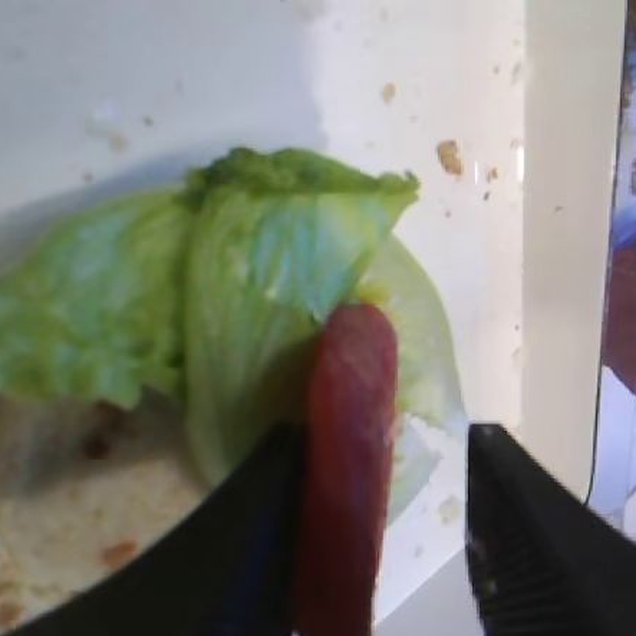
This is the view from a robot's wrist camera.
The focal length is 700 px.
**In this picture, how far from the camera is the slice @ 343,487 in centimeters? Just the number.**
10

